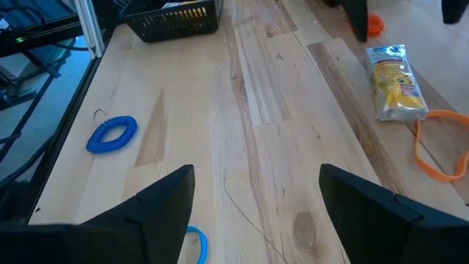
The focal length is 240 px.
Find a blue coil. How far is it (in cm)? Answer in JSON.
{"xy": [97, 147], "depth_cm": 25.7}
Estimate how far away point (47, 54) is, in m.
2.327
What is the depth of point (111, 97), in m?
0.323
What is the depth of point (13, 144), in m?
1.650
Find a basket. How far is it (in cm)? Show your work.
Pixel: (158, 22)
Edges: (124, 21), (218, 21)
Size in the image = 218 - 124 = 94 px
Actual size ≈ 14.4 cm
Distance = focal length * actual size / size in the image = 240 * 14.4 / 94 = 36.8 cm
